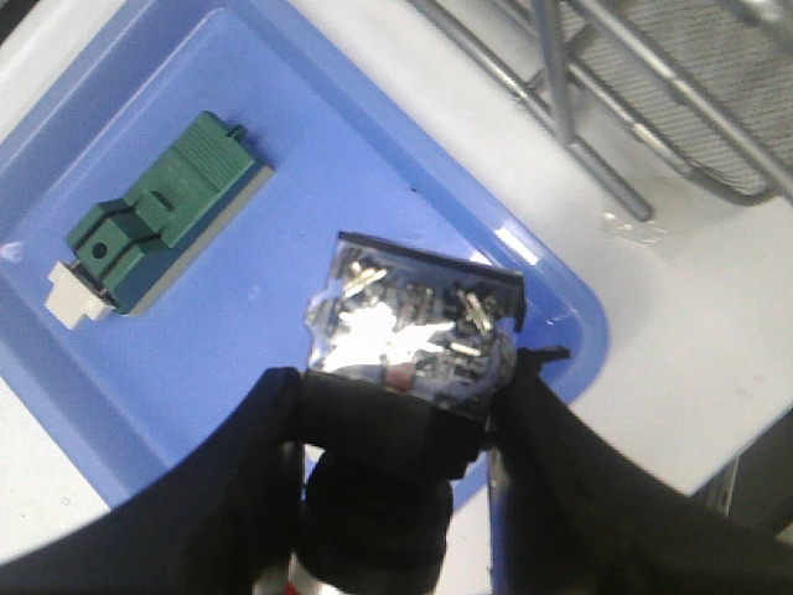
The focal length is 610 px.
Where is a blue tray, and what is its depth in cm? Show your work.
Location: (128, 391)
Edge pixels: (88, 478), (418, 129)
Size in the image = sqrt((418 - 88)^2 + (478 - 129)^2) = 480 px
True size: about 26.7 cm
Distance from the camera = focal length * true size / size in the image = 610 * 26.7 / 480 = 33.9 cm
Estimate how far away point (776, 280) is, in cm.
31.9
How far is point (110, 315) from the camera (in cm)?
37.7
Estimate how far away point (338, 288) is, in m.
0.114
